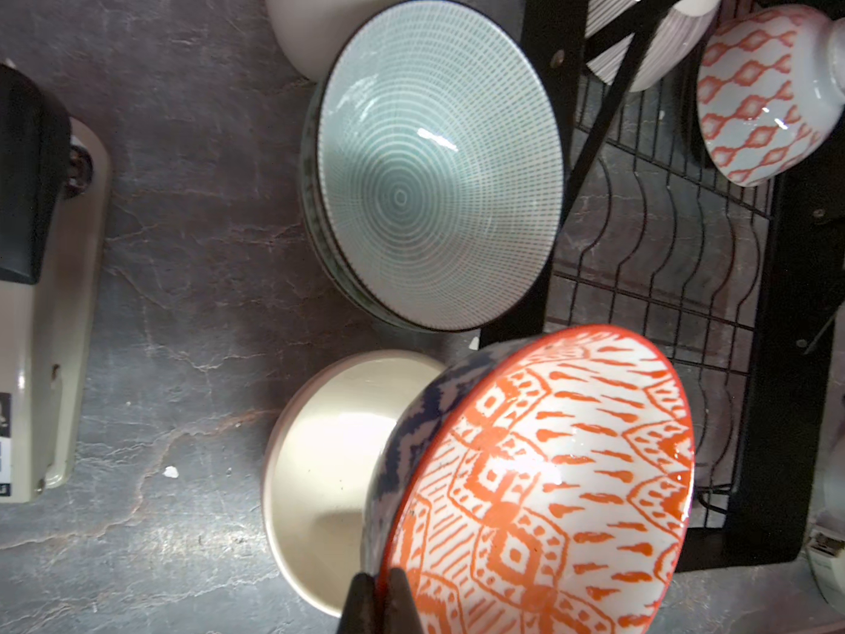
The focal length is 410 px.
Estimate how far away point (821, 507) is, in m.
0.450
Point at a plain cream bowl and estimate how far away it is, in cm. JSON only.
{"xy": [330, 477], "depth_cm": 23.9}
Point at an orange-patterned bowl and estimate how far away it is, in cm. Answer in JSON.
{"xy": [544, 516], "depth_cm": 15.4}
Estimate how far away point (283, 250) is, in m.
0.222
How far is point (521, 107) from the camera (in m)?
0.177
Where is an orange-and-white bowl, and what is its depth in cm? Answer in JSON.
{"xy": [769, 107], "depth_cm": 27.4}
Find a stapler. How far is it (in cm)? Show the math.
Location: (9, 282)
Endpoints: (5, 503), (30, 79)
Size in the image = √((30 - 5)² + (503 - 79)²) = 425 px
True size ≈ 14.3 cm
Distance = focal length · true size / size in the image = 410 · 14.3 / 425 = 13.8 cm
